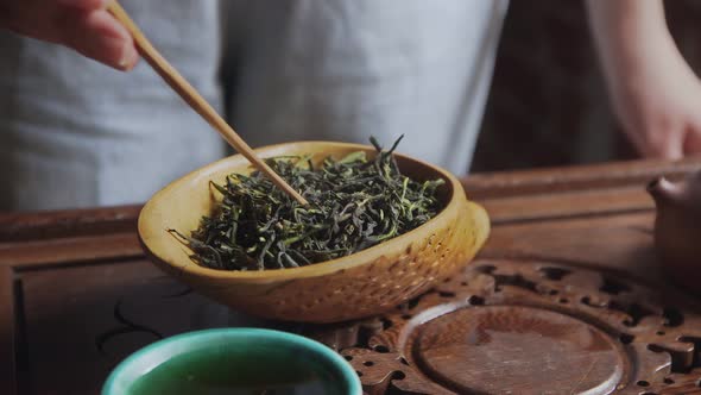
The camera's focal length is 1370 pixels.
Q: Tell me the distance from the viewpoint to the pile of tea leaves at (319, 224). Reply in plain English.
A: From the viewpoint of this photo, the pile of tea leaves at (319, 224) is 56.0 cm away.
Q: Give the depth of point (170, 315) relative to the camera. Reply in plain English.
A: The distance from the camera to point (170, 315) is 58.1 cm.
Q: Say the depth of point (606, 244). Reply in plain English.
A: The distance between the lens and point (606, 244) is 65.9 cm.
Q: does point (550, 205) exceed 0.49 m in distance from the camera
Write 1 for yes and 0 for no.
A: 1
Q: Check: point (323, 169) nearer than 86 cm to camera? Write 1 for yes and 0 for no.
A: 1
